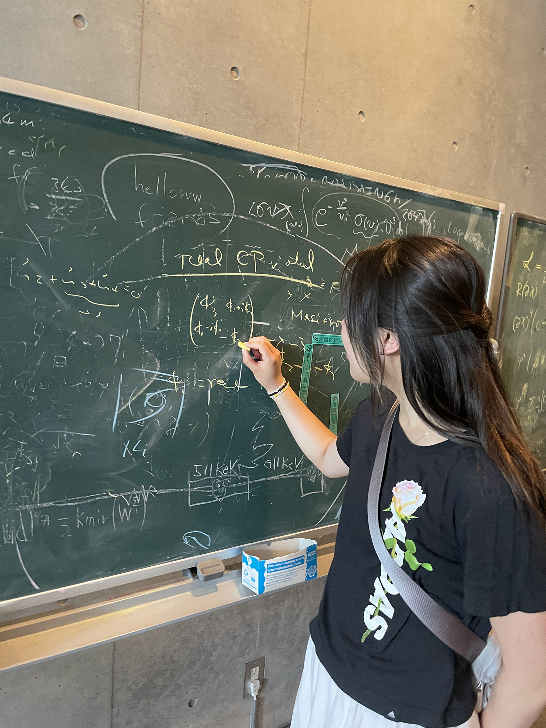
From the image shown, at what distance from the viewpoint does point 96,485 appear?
52.6 inches

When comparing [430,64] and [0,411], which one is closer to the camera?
[0,411]

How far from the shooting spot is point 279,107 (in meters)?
1.63

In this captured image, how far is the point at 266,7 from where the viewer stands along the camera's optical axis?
1.54m

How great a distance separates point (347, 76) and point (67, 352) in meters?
1.38

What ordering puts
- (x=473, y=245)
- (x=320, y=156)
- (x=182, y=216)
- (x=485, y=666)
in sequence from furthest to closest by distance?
1. (x=473, y=245)
2. (x=320, y=156)
3. (x=182, y=216)
4. (x=485, y=666)

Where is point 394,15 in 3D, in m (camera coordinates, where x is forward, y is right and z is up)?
(1.82, 0.45, 1.31)

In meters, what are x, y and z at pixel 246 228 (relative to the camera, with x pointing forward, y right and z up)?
(1.47, -0.08, 0.41)

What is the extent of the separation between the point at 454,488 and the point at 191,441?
31.1 inches

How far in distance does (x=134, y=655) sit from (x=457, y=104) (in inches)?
96.4

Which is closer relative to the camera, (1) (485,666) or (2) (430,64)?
(1) (485,666)

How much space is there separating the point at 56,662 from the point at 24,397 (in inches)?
34.3

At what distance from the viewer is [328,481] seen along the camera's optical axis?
1.80m

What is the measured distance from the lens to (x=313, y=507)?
1774 millimetres

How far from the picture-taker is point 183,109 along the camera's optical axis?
147 centimetres

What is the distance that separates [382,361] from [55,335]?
809 millimetres

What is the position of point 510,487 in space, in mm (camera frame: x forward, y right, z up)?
(901, 440, -229)

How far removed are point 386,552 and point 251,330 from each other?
0.76m

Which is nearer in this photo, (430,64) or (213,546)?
(213,546)

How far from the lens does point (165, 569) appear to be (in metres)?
1.47

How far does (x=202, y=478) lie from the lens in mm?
1503

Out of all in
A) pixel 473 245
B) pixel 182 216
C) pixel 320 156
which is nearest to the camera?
pixel 182 216

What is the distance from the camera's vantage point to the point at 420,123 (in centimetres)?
196
